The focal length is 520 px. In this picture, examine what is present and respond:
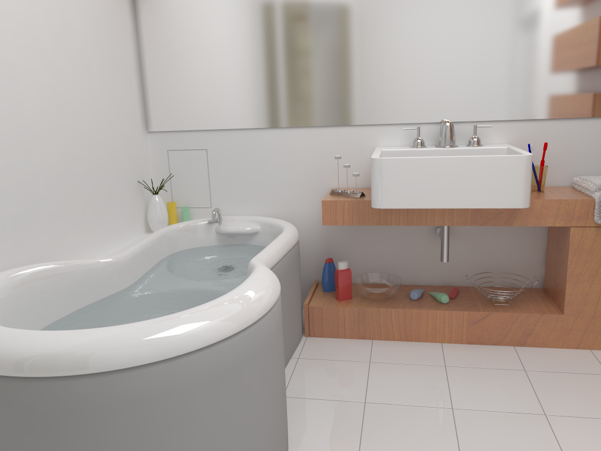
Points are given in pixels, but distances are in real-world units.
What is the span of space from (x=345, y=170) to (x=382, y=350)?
0.96 meters

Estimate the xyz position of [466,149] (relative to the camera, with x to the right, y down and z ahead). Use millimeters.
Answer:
(801, -367, 2516)

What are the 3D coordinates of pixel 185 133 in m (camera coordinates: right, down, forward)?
(-0.64, -0.52, 2.91)

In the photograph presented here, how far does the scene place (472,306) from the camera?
253 cm

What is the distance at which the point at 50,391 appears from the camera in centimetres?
118

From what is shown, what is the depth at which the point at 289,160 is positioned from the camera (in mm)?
2831

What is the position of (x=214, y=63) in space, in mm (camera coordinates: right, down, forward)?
(-459, -863, 2778)

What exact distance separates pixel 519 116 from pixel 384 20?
816mm

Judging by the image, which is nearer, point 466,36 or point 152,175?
point 466,36

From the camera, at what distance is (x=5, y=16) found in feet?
6.17

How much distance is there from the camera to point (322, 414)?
1.99m

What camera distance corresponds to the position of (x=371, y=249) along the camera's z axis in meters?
2.86

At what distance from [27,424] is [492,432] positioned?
1482 millimetres

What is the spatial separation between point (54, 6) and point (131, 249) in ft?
3.46

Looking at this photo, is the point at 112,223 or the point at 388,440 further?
the point at 112,223

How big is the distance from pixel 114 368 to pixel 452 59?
7.00 feet

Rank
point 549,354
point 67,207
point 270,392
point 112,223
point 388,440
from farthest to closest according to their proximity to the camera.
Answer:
point 112,223
point 549,354
point 67,207
point 388,440
point 270,392

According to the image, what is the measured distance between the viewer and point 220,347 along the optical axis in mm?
1321

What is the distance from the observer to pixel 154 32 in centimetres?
280

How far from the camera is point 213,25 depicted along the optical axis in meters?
2.73

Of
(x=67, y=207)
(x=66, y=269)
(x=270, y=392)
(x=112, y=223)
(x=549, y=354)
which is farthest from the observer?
(x=112, y=223)

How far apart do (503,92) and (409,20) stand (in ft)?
1.89
